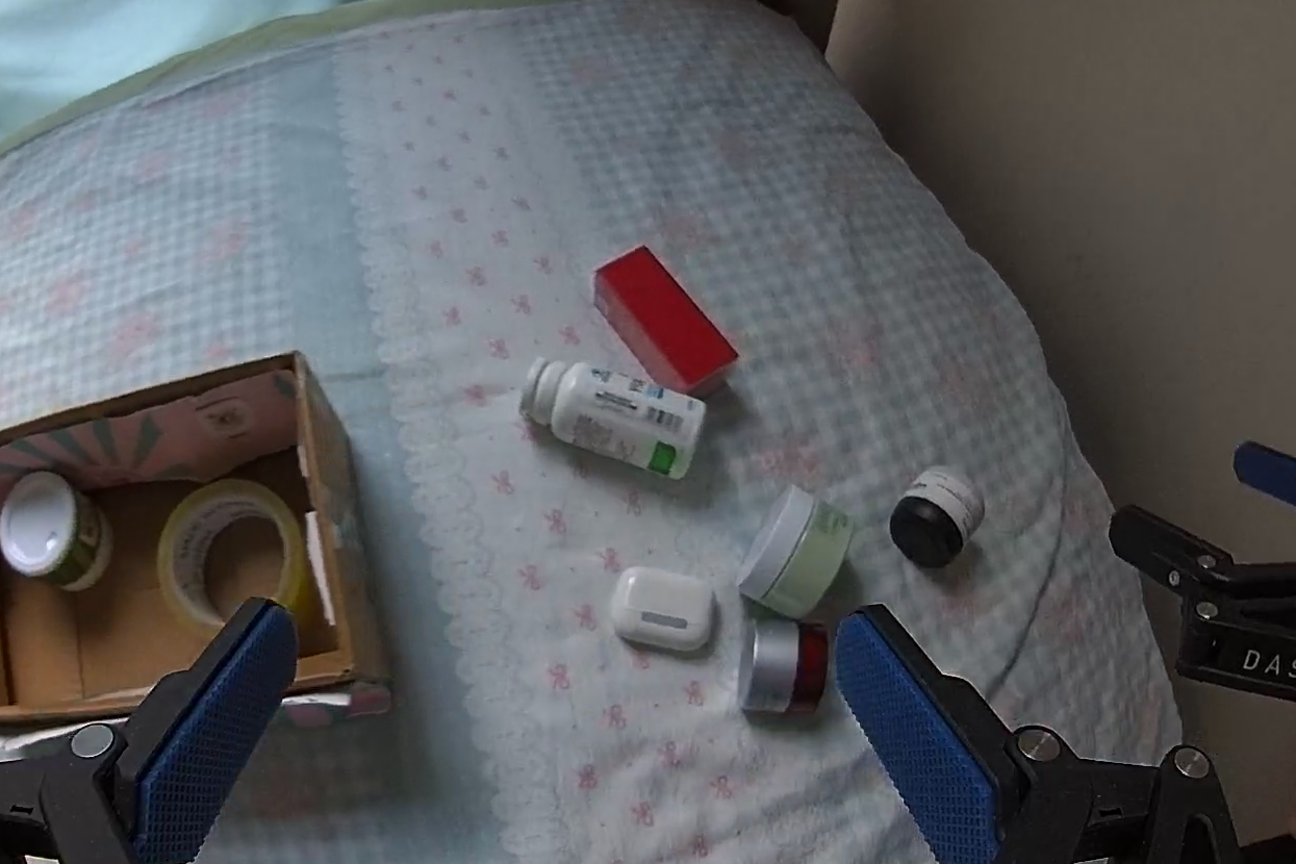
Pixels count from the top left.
How long is the white-lidded jar located at 611,414 at its longest point?
A. 24 millimeters B. 49 millimeters C. 215 millimeters D. 103 millimeters
=> D.
Does the white-lidded jar located at 611,414 measure less than 30 millimeters from side to side?
A. No B. Yes
=> A.
Give me the range from the camera to the white-lidded jar located at 611,414.
A. 748 millimeters B. 517 millimeters C. 357 millimeters
=> C.
Can I get the width of the red box located at 646,306?
A. 50 millimeters B. 23 millimeters
=> A.
From the camera's point of view, is the red box located at 646,306 or the yellow tape roll located at 224,504 farther away?
A. the yellow tape roll B. the red box
=> B.
Figure out the length of the red box located at 646,306.
A. 12 millimeters B. 25 millimeters C. 51 millimeters D. 106 millimeters
=> D.
